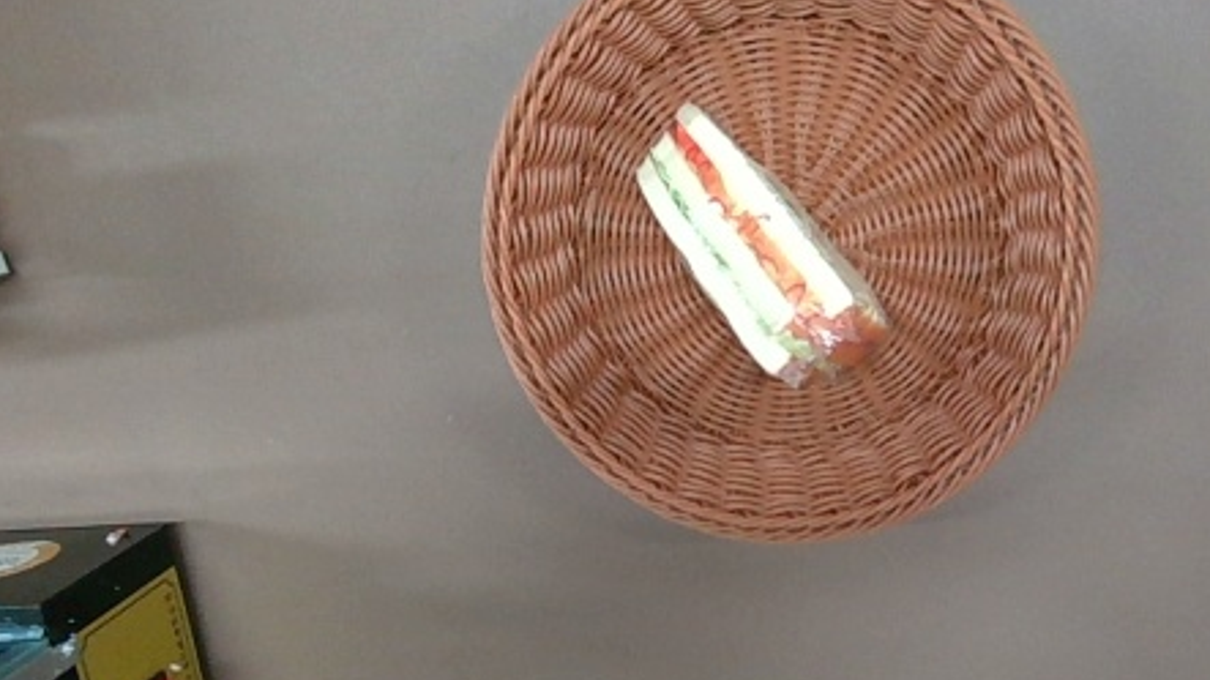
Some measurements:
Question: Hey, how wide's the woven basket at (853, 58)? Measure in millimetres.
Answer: approximately 290 millimetres

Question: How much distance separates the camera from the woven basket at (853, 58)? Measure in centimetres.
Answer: approximately 52 centimetres

